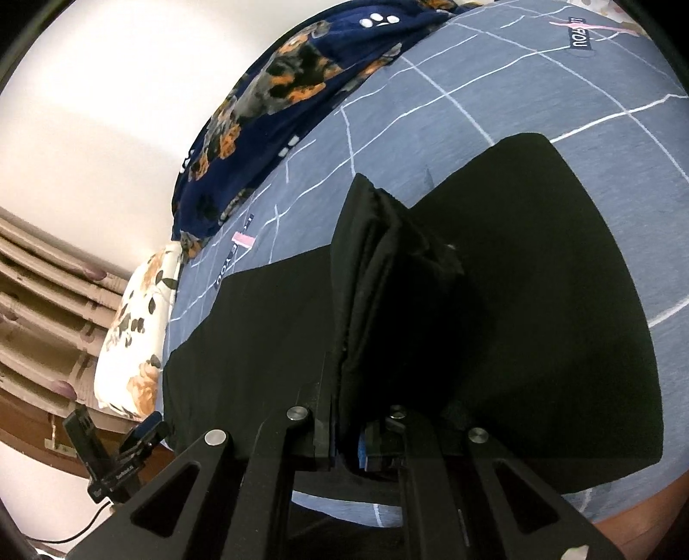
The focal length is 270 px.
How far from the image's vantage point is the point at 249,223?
0.39m

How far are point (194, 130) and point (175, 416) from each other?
0.63 metres

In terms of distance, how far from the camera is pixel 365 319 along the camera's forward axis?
7.9 centimetres

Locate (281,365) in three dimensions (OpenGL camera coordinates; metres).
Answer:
(-0.046, -0.055, -0.191)

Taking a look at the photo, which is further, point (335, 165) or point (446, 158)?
point (335, 165)

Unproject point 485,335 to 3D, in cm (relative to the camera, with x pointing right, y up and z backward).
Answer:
(6.1, -1.8, -10.0)

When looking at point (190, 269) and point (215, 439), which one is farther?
point (190, 269)

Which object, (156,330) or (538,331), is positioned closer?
(538,331)

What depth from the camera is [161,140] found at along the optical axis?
0.49m

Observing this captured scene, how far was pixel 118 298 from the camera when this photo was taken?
2.766 ft

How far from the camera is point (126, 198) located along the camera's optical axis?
2.011 ft

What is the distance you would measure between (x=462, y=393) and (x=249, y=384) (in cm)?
17.7

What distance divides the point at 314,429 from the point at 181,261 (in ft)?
2.54

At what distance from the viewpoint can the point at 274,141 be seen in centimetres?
37.6

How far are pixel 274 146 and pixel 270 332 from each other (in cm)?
32.9

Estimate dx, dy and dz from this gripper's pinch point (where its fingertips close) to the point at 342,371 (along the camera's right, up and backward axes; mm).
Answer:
(-1, 11, 46)

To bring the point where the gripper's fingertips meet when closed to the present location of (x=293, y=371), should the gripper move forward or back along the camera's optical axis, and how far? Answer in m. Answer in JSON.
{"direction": "forward", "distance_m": 0.052}

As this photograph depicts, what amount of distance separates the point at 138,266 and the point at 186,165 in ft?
2.10

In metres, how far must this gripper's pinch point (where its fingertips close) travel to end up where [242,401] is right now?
0.14

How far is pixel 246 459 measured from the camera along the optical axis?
6.1 cm

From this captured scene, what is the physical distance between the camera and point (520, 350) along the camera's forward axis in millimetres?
89

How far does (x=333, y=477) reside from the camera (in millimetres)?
132

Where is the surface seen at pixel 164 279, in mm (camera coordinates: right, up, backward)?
(-540, 39, -673)

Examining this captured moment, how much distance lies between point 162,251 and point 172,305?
22.1cm

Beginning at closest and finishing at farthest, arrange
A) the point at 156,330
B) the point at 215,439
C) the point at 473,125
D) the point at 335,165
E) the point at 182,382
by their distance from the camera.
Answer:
the point at 215,439
the point at 473,125
the point at 335,165
the point at 182,382
the point at 156,330

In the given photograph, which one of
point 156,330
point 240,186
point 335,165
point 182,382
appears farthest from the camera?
point 156,330

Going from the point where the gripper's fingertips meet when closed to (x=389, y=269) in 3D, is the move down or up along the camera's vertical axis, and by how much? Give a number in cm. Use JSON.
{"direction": "up", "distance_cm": 4.3}
